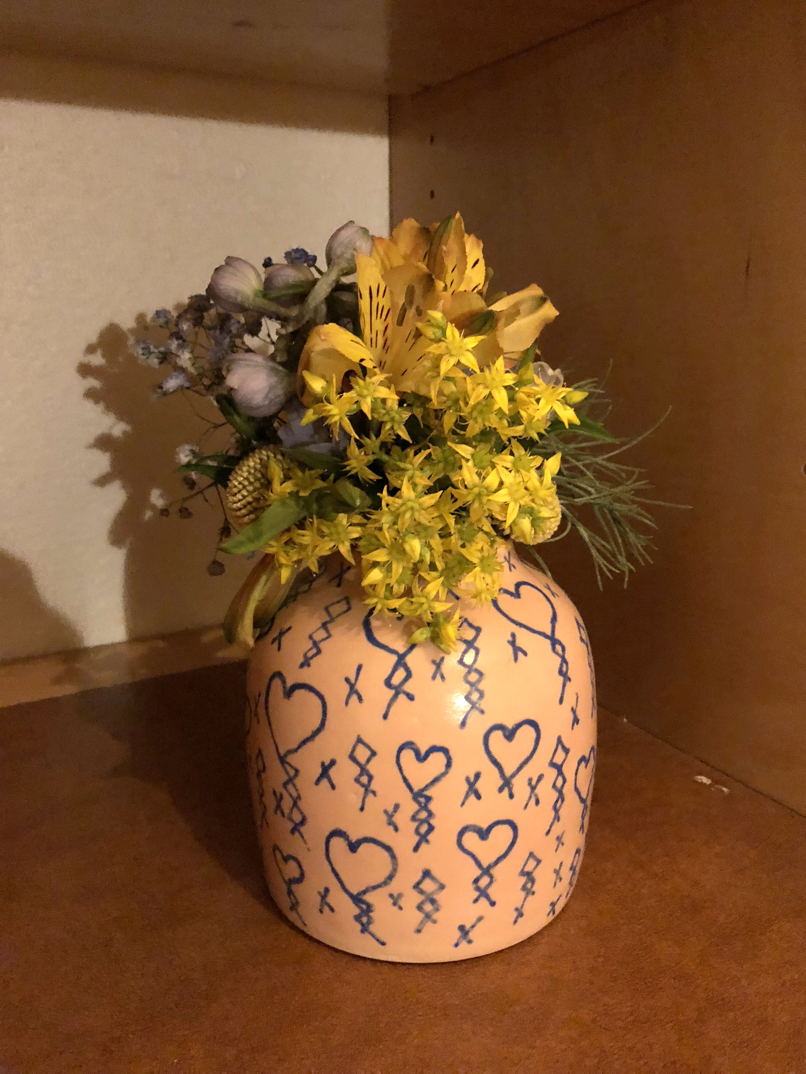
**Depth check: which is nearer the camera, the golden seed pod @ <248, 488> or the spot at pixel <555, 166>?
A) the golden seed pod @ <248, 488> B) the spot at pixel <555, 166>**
A)

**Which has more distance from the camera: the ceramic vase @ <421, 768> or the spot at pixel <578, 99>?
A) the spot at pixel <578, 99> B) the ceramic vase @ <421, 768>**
A)

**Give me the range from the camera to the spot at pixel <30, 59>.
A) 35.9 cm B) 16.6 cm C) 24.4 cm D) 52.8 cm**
D)

